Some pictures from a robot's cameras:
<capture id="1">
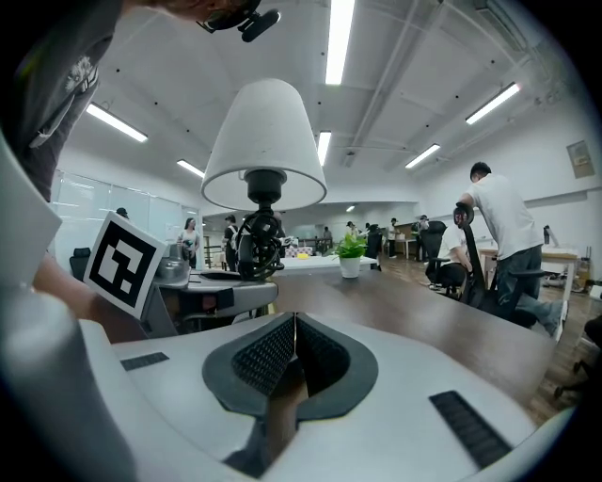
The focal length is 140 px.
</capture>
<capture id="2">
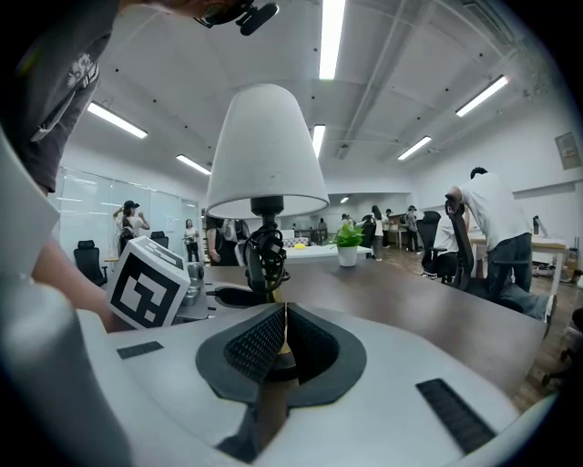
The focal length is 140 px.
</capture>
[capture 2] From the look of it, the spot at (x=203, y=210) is 4.3 metres from the camera.
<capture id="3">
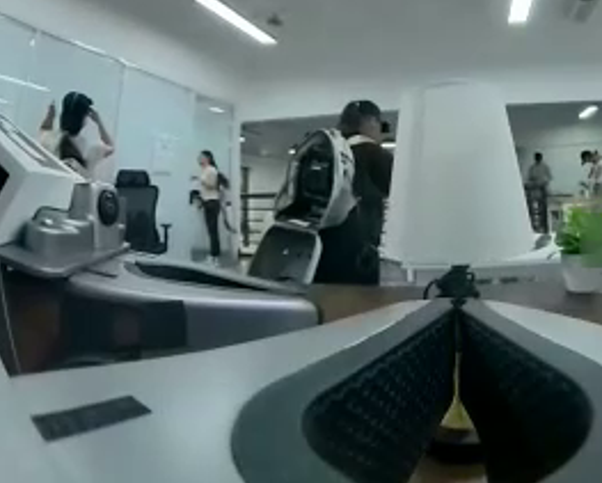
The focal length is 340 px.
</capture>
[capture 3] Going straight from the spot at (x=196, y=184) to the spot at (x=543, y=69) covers 4.5 metres.
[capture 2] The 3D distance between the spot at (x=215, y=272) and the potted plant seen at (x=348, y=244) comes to 0.7 metres.
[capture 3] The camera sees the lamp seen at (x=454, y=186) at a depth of 0.3 metres.
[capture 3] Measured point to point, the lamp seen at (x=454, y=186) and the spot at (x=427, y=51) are 4.1 metres apart.
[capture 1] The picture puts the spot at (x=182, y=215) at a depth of 3.3 metres.
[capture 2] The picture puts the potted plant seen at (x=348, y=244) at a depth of 0.6 metres.
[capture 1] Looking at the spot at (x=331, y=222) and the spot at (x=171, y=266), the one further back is the spot at (x=331, y=222).
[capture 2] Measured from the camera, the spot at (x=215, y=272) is 0.7 metres away.
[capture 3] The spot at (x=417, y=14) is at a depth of 3.5 metres.
